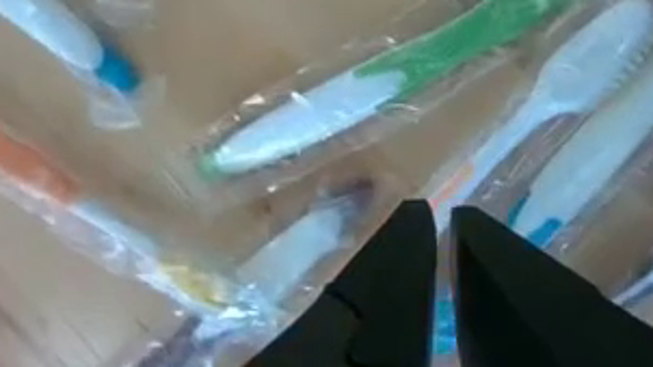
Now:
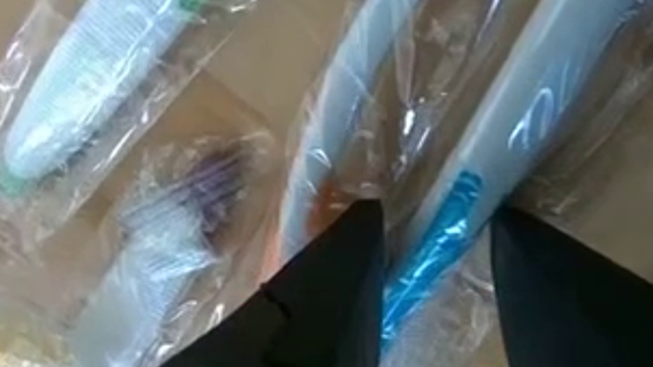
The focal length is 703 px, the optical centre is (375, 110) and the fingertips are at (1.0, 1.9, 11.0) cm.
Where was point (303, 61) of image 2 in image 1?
[439, 149]
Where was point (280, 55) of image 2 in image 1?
[422, 143]
